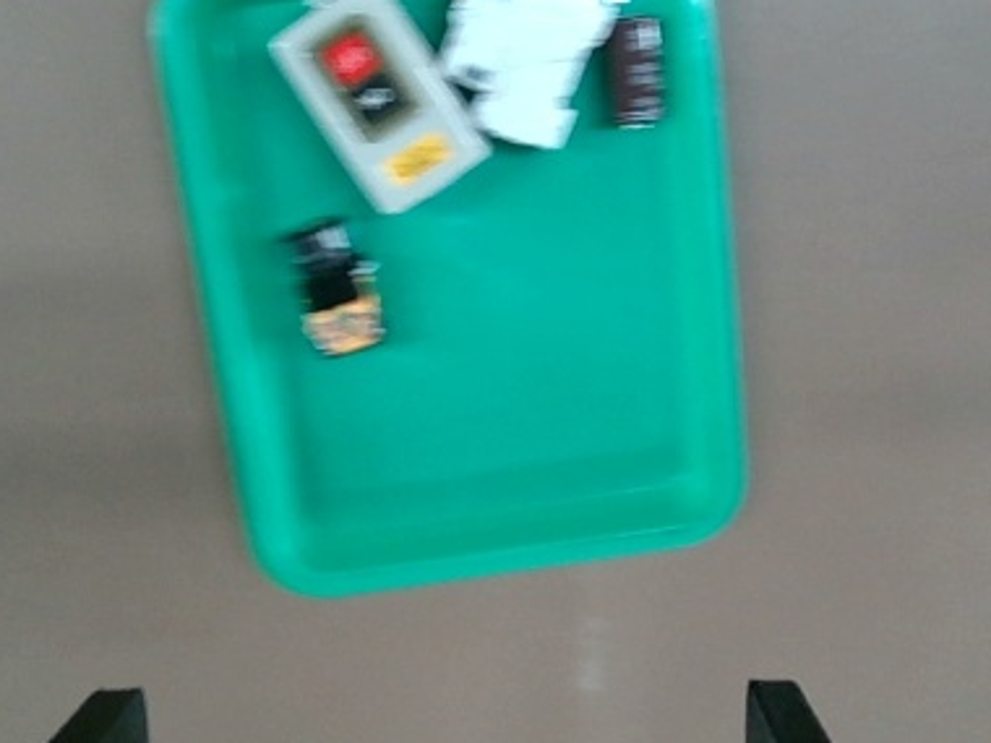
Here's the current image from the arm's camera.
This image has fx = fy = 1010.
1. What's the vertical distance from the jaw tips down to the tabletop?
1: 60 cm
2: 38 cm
2
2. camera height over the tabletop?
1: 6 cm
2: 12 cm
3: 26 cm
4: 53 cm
4
